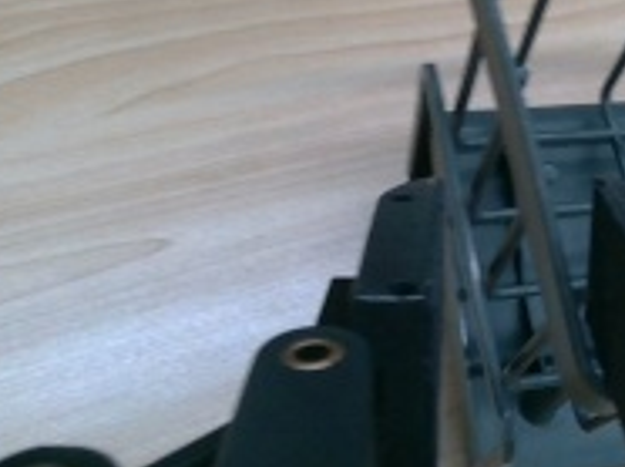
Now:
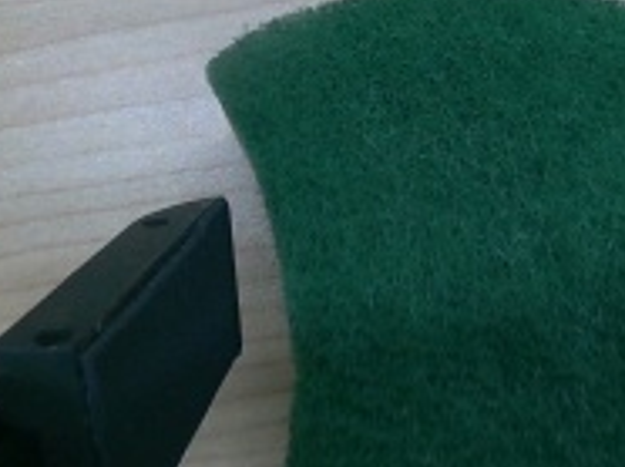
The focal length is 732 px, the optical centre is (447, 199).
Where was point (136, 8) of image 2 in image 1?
out of view
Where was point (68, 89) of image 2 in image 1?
out of view
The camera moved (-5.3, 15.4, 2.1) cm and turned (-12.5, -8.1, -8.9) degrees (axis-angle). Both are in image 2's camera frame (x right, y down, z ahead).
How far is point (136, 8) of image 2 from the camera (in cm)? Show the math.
In image 1: out of view, so can't triangulate
Depth ≈ 14.1 cm
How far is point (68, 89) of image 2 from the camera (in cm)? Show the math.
In image 1: out of view, so can't triangulate
Depth ≈ 13.7 cm
